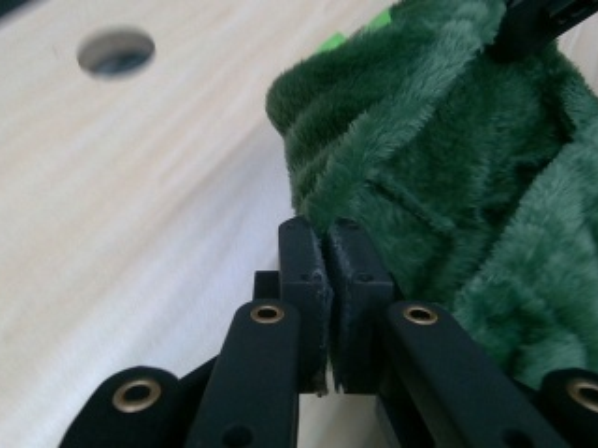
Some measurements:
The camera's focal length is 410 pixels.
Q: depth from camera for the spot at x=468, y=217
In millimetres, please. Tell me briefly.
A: About 136 millimeters.
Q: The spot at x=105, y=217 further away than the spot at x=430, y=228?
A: Yes
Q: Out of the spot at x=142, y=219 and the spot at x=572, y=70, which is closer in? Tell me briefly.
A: Going with the spot at x=572, y=70.
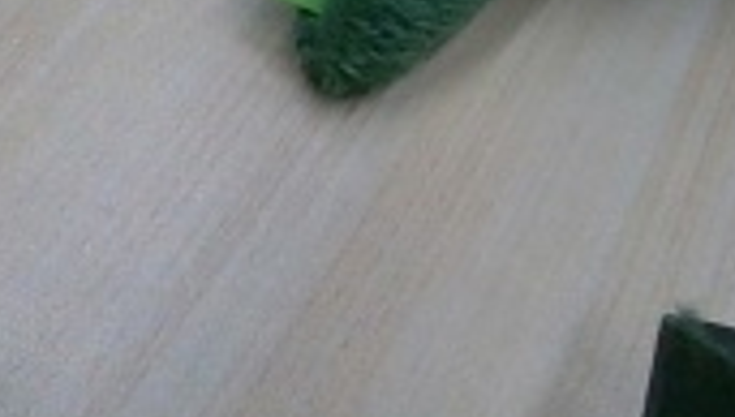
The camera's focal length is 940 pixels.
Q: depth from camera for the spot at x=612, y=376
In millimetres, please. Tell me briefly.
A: About 116 millimeters.
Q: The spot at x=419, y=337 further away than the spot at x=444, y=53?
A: No
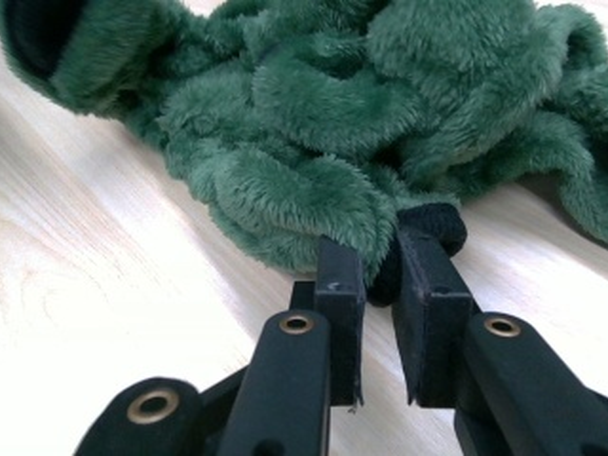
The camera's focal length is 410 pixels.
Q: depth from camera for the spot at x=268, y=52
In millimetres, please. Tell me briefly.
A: About 128 millimeters.
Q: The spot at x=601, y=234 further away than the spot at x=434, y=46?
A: Yes
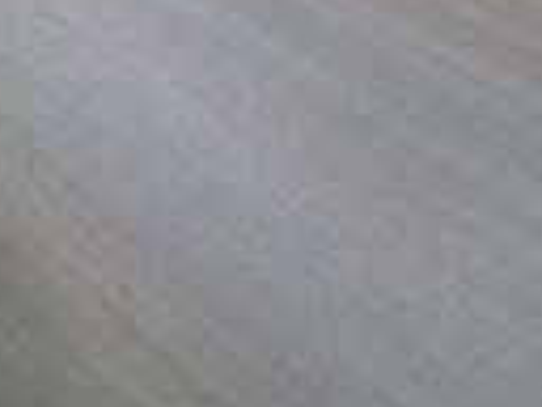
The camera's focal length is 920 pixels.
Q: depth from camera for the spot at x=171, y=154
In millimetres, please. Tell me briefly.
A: About 107 millimeters.
